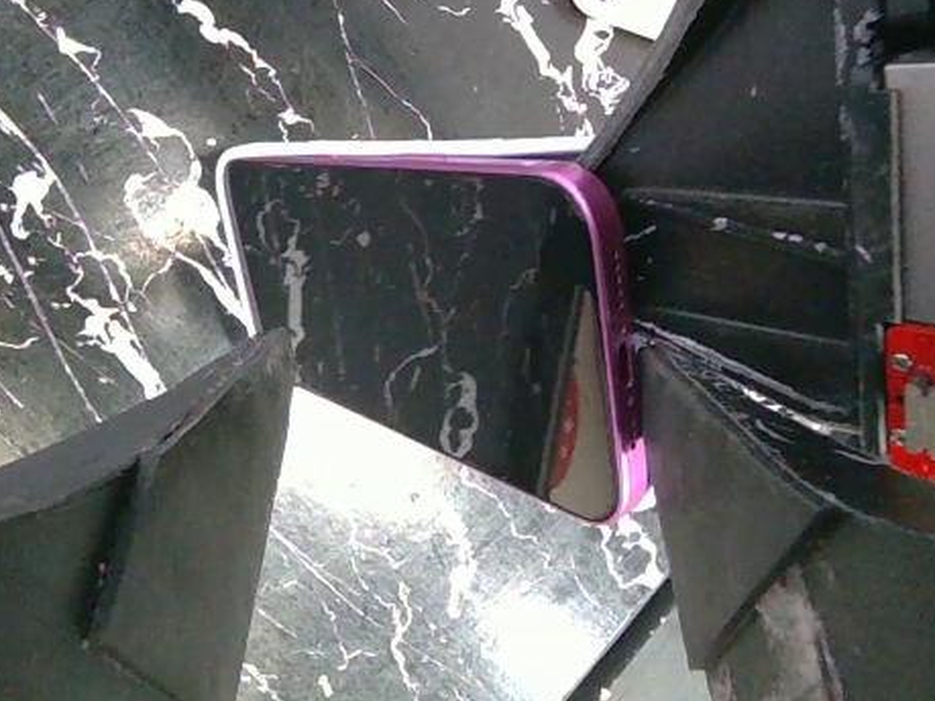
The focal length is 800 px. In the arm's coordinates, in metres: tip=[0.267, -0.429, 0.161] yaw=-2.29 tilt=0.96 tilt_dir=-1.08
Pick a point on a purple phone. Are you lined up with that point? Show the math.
Purple phone: at (447, 290)
Where the gripper would land if it went straight down: (410, 345)
Gap right in the picture: about 0.003 m
Gap up in the picture: about 0.013 m
Picture right, in the arm's axes = (cos(yaw), sin(yaw)) = (cos(-2.29), sin(-2.29)) = (-0.659, -0.752)
Picture up, in the arm's axes = (-sin(yaw), cos(yaw)) = (0.752, -0.659)
Move = gap right * picture right + gap up * picture up = 0.003 * (-0.659, -0.752) + 0.013 * (0.752, -0.659) = (0.008, -0.011) m
Goal = tip + move = (0.267, -0.429) + (0.008, -0.011) = (0.275, -0.440) m
Distance to move = sqrt(0.008^2 + (-0.011)^2) = 0.014 m
Lined up (within 0.02 m)? 0.014 < 0.02, so yes
